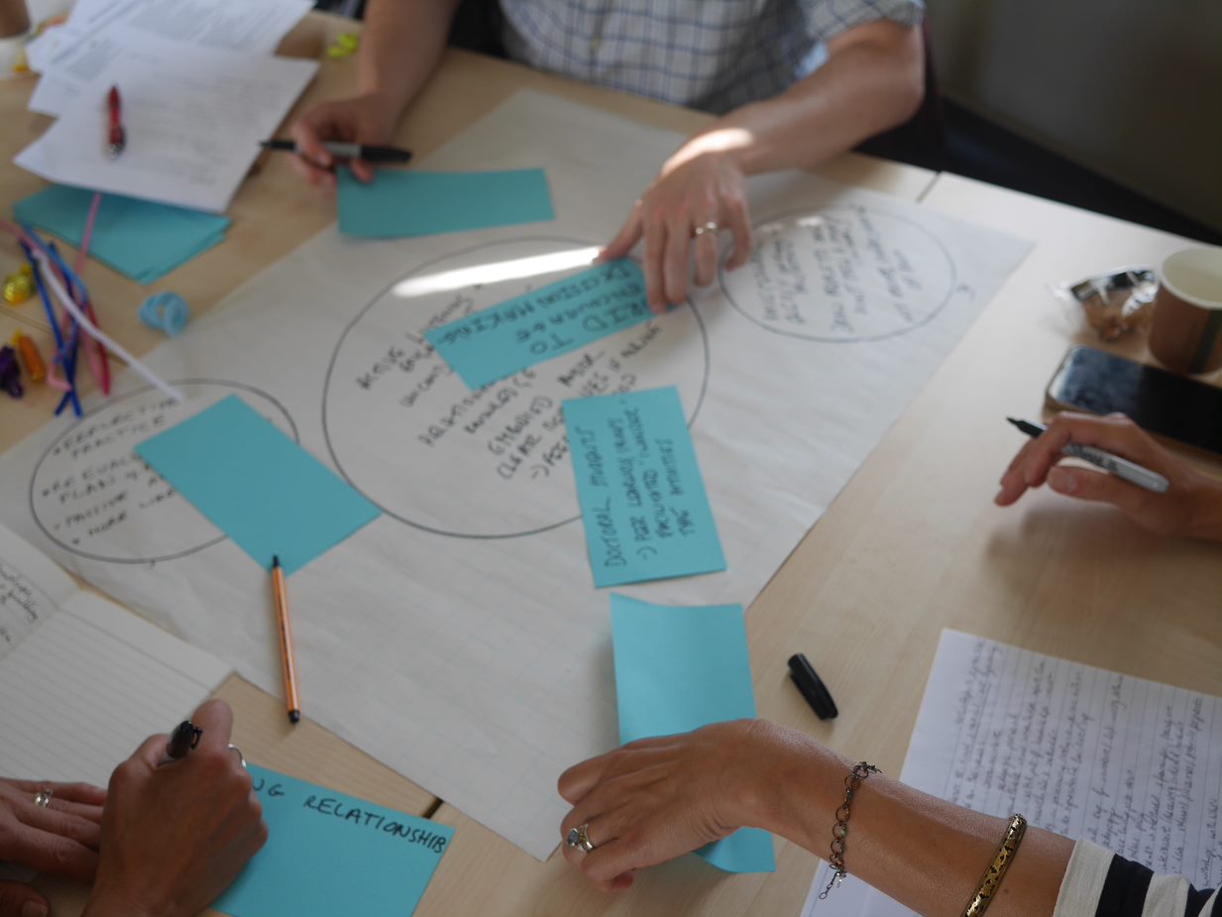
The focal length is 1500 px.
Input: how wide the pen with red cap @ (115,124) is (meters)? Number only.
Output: 0.012
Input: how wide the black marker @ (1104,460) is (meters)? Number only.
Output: 0.012
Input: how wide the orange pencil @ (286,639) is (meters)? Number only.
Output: 0.009
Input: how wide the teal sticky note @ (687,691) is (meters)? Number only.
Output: 0.100
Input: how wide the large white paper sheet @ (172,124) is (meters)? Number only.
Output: 0.205
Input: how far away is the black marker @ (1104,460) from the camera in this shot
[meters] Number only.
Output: 1.151
